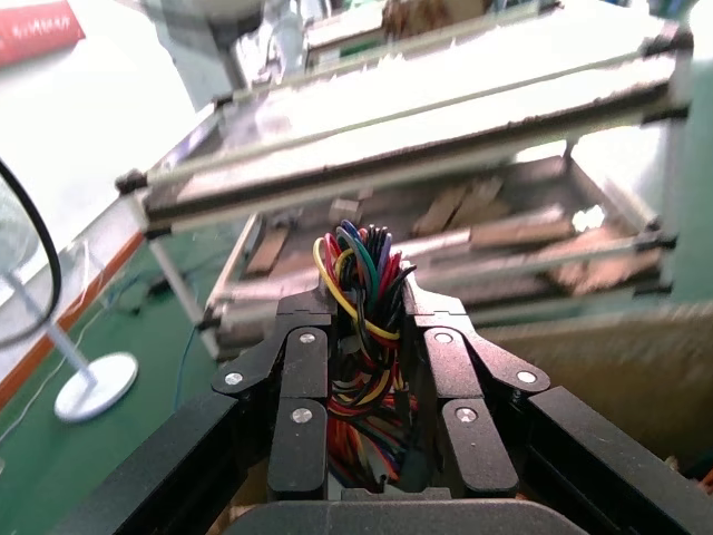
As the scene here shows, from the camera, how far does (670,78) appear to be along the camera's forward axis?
865mm

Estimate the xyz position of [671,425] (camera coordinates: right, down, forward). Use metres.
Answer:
(0.168, 0.084, 0.265)

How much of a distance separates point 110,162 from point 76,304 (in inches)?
34.56

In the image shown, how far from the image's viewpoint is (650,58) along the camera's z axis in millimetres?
883

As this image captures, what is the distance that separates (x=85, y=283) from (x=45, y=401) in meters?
0.775

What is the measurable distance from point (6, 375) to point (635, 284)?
244.8cm

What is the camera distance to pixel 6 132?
218.6 cm

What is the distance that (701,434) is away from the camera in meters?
0.264

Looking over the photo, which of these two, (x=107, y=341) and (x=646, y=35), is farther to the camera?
(x=107, y=341)

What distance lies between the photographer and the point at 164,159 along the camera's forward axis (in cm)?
116.4

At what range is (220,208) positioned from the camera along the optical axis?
3.350ft

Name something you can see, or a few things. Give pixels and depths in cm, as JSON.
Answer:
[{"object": "metal-framed rack", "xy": [437, 167], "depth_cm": 94.7}]

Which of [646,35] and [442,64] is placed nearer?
[646,35]

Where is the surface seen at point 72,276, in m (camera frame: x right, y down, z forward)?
(-1.531, 0.051, 2.533)

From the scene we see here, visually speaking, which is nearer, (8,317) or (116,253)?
(8,317)

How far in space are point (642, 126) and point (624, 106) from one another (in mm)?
52

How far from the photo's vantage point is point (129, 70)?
9.853 ft

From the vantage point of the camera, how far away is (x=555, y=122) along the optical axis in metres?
0.907
